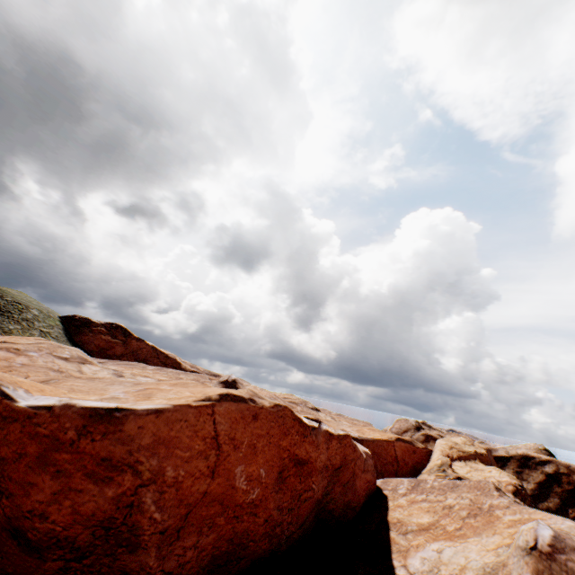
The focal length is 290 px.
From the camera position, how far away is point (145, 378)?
74.9 ft

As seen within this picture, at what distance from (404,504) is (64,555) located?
21963 mm

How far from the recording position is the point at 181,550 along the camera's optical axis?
1206 centimetres

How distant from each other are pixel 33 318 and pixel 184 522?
4832cm

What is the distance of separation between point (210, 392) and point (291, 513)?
8.82 m

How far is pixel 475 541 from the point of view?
55.1ft

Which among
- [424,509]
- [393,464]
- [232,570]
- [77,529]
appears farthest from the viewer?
[393,464]

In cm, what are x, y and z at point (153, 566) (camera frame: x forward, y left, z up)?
(1111, 519, -1078)

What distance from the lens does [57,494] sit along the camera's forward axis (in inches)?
385

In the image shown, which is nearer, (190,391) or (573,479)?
(190,391)

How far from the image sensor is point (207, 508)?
12586 millimetres

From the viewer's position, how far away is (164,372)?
129 ft

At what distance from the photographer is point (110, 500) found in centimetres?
1012

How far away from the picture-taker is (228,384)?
31469 mm

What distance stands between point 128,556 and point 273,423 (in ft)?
24.4

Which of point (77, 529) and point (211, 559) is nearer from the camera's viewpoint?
point (77, 529)

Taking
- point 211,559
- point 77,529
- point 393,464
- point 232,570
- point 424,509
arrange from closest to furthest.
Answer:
point 77,529, point 211,559, point 232,570, point 424,509, point 393,464

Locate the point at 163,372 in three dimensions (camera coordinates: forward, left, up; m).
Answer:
(39.16, 16.82, -11.56)

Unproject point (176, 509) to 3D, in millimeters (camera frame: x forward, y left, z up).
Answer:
(11516, 4444, -8907)

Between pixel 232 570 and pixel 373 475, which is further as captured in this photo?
pixel 373 475

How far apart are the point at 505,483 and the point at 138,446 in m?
37.3

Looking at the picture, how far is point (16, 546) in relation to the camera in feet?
33.1

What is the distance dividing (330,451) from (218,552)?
8.94 metres
